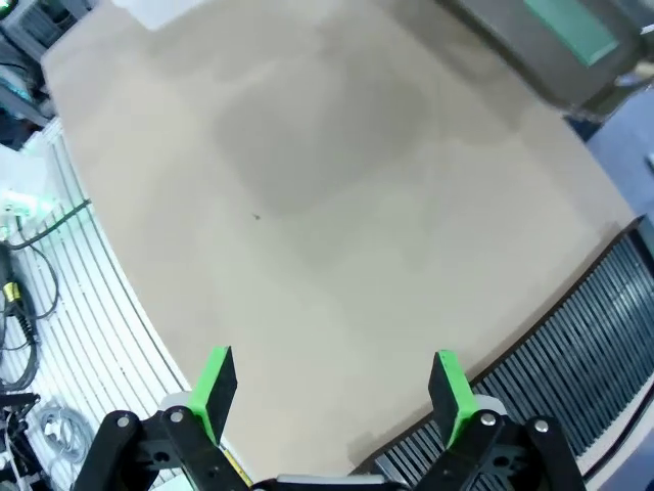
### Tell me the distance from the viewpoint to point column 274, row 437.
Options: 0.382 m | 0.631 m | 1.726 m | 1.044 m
0.382 m

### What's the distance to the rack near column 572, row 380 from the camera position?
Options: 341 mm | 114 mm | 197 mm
341 mm

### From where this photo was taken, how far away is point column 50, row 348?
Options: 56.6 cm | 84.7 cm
56.6 cm

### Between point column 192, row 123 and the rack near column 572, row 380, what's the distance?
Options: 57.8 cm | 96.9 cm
57.8 cm

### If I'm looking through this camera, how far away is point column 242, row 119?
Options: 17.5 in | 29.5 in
17.5 in

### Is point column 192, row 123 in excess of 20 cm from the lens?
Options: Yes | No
Yes

